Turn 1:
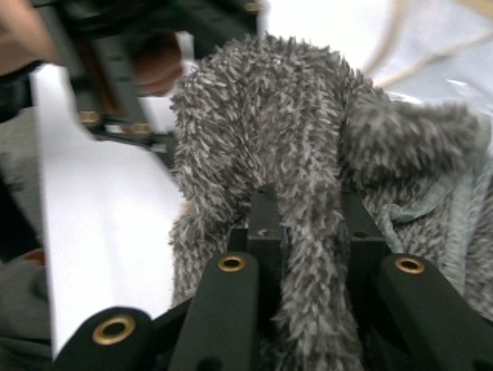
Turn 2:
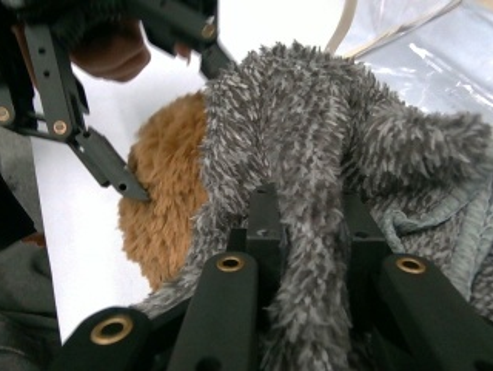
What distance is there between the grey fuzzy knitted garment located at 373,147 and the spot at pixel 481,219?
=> 1.4 in
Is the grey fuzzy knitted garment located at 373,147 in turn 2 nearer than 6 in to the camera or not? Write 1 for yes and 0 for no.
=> 1
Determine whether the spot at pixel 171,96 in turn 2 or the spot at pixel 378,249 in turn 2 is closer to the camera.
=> The spot at pixel 378,249 in turn 2
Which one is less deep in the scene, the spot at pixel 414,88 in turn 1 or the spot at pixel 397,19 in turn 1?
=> The spot at pixel 414,88 in turn 1
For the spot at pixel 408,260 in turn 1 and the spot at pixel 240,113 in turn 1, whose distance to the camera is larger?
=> The spot at pixel 240,113 in turn 1
